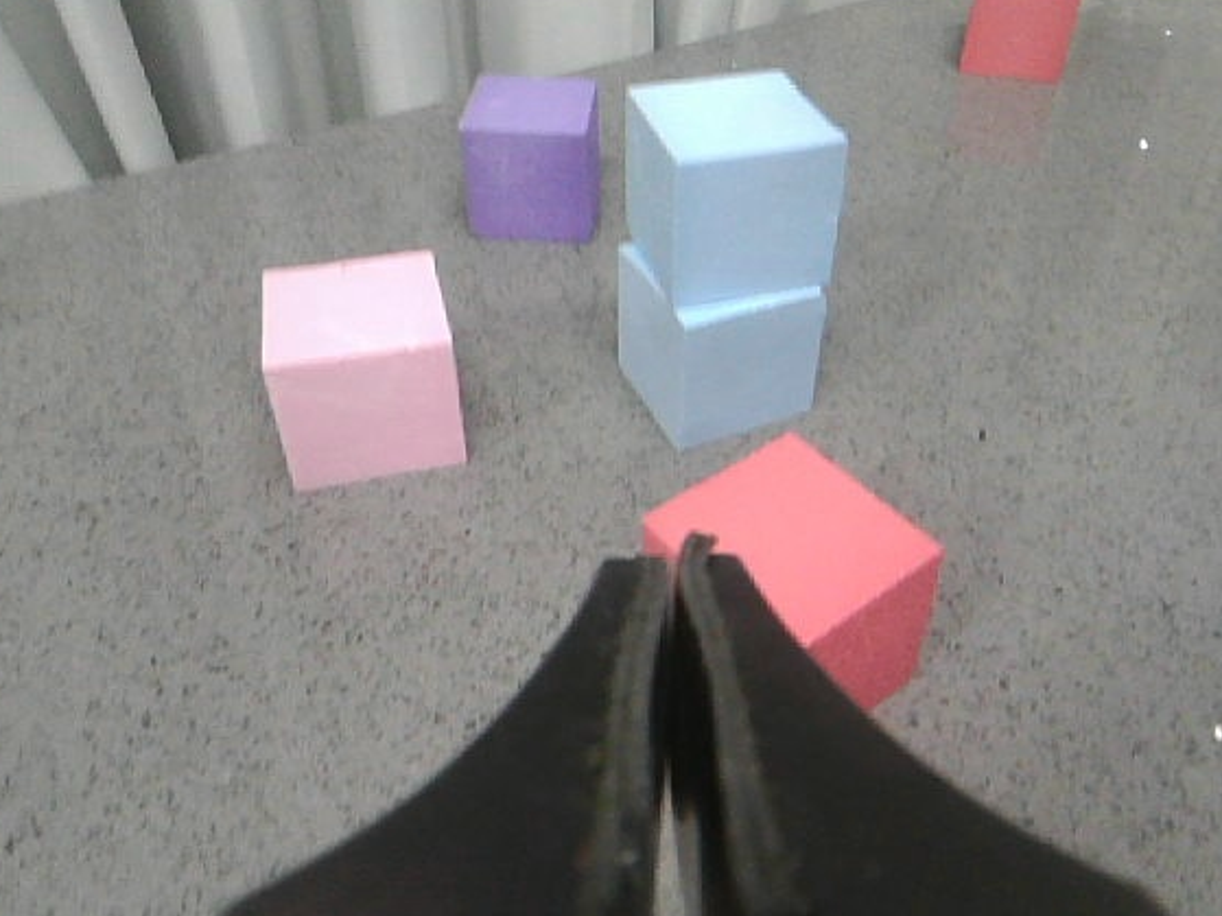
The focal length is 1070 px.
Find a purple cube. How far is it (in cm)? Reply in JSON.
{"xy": [527, 130], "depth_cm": 49.2}
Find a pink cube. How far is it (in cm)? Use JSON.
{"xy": [357, 339], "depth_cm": 36.7}
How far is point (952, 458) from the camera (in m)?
0.413
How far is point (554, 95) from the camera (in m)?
0.521
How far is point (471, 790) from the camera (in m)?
0.072
